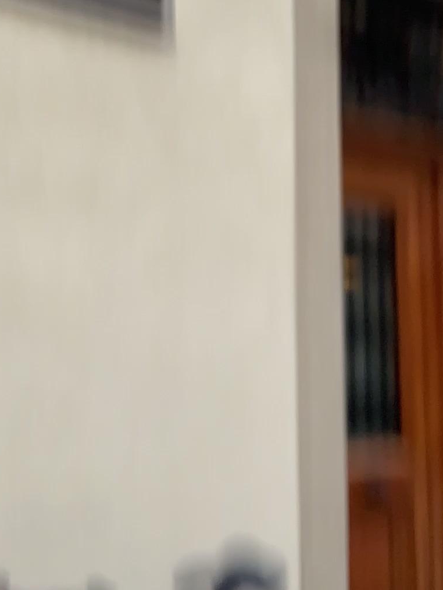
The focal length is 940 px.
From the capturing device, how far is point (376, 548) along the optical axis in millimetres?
3427

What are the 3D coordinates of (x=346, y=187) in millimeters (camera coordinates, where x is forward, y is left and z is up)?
(3389, -450, 389)

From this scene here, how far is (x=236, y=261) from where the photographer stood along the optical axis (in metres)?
2.64

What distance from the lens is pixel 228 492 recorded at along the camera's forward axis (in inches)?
103

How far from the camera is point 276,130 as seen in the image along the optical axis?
2738 mm

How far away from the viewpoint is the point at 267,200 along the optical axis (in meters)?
2.72

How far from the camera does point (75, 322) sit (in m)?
2.32

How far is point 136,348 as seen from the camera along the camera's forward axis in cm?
243

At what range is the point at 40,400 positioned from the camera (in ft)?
7.41

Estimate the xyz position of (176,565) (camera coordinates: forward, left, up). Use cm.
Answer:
(249, 12, -69)

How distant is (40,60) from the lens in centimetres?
226

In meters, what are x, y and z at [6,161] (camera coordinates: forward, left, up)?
(2.20, 0.51, 0.32)
